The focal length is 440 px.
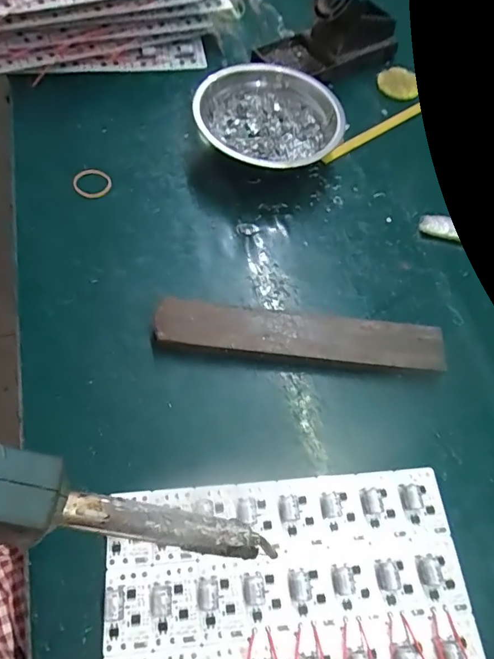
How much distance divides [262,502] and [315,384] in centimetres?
8.6

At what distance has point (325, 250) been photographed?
36.2 cm

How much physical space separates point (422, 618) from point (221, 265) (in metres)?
0.26

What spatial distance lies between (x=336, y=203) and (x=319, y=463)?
22.2cm

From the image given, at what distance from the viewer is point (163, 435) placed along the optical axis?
0.28m

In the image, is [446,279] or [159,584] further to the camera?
[446,279]

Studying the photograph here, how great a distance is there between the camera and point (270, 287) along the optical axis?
0.34 metres

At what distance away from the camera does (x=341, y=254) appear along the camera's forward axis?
36.0 cm

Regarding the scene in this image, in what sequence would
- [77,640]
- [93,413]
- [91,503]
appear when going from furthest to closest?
[93,413] > [77,640] > [91,503]

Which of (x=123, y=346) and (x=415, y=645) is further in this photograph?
(x=123, y=346)

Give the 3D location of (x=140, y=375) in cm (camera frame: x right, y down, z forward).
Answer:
(-7.3, 3.1, 29.9)

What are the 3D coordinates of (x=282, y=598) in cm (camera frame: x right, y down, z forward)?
(2.0, 14.9, 24.7)

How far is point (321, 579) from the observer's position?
25.3 centimetres

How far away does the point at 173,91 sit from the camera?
43.1 centimetres

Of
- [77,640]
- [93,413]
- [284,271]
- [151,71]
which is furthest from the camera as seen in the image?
[151,71]

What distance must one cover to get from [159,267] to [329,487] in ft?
0.65

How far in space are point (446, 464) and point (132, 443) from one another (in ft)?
0.67

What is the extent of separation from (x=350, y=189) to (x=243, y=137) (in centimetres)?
10.6

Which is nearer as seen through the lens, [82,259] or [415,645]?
[415,645]

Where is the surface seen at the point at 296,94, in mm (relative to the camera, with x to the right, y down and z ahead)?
(44, -211, 402)

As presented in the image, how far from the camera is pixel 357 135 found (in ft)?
1.39

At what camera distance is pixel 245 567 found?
252 mm

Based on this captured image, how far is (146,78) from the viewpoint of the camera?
1.442 feet
